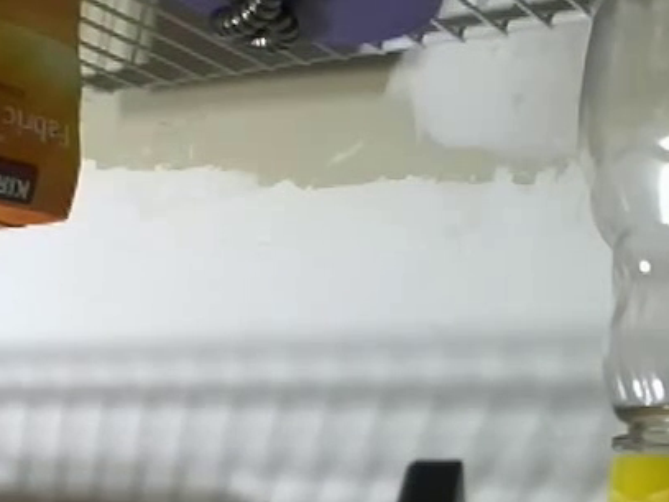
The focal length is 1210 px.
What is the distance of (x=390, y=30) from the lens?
41.3 centimetres

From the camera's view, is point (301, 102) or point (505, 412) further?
point (301, 102)

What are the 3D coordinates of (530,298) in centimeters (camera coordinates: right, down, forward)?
(9.9, 2.4, 60.6)

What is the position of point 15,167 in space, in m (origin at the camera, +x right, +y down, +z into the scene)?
(-0.127, -0.033, 0.535)

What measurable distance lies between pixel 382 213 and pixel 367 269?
32 mm

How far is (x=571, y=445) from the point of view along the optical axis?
57.2 centimetres

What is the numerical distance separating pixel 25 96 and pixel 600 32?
32.9cm

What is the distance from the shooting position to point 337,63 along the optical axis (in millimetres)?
724

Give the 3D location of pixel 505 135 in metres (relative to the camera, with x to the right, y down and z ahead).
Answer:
(0.090, -0.061, 0.638)

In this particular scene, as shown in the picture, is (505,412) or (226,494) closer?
(505,412)

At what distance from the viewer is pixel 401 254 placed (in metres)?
0.66

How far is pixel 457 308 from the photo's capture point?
0.63 metres

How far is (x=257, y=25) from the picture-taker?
1.286 ft

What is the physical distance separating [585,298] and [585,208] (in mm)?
47

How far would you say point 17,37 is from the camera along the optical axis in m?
0.54

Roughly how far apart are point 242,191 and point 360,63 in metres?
0.11

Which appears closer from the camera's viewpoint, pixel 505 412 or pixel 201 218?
pixel 505 412

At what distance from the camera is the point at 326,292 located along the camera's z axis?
2.262 feet

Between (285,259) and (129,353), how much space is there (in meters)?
0.13

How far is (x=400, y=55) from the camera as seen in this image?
696 mm

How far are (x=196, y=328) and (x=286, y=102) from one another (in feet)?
0.47
